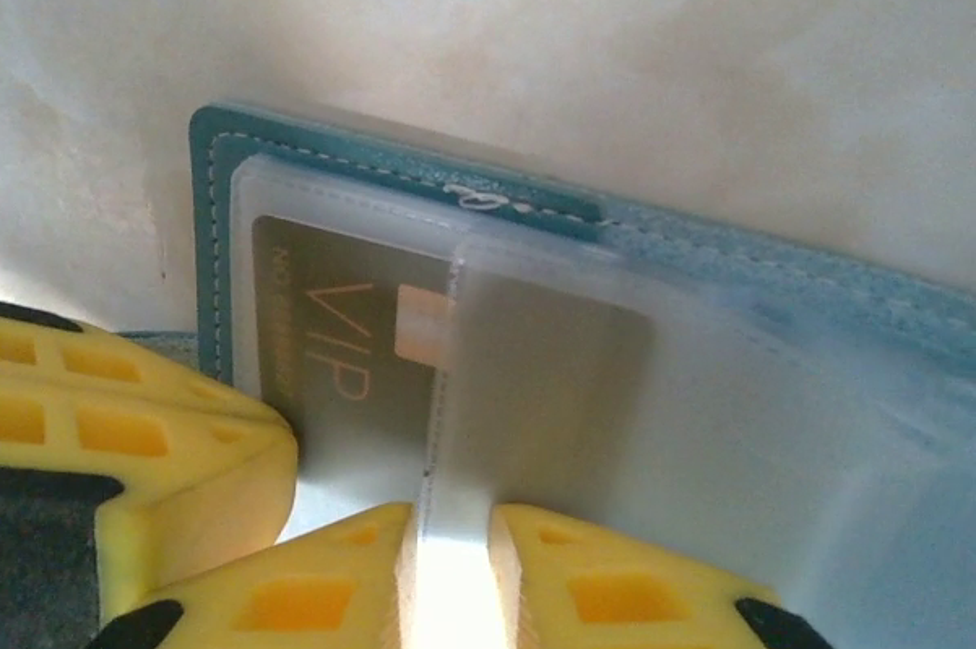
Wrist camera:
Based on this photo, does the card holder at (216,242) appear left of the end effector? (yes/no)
Yes
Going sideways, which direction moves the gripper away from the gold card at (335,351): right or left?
Right
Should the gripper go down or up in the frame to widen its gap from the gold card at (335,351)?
Down
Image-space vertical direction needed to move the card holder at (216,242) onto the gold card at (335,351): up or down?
Down
